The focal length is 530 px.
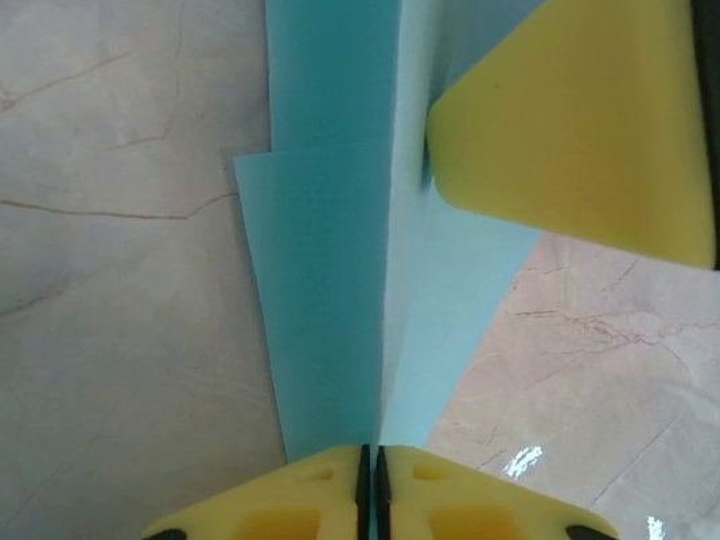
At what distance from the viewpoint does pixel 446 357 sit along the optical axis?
11.5cm

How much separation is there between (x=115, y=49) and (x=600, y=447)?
162mm

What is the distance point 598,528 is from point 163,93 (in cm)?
8.2

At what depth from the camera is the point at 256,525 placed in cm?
6.9

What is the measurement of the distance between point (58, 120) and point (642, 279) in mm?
167

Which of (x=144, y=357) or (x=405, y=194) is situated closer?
(x=144, y=357)

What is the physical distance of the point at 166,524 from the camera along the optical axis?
64 millimetres

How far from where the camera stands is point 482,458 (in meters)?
0.125

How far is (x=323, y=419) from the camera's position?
93 millimetres

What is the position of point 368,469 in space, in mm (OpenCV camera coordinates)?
(1, 31, 83)

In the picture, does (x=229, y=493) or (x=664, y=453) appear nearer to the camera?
(x=229, y=493)

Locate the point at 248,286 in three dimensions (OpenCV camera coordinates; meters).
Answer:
(-0.018, 0.003, 0.087)

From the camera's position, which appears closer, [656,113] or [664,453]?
[656,113]

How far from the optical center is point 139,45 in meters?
0.075

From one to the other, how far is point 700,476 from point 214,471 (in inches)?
8.30

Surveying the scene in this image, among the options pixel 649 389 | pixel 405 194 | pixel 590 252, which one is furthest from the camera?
pixel 649 389

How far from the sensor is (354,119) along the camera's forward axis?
0.091 m

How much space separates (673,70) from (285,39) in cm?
5.8

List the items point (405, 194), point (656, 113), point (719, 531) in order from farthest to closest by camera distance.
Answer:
point (719, 531)
point (405, 194)
point (656, 113)

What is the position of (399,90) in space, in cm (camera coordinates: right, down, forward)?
(0.7, -3.3, 9.6)

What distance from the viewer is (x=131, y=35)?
74mm

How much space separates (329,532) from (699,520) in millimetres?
220

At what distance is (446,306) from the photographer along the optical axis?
11.3 cm
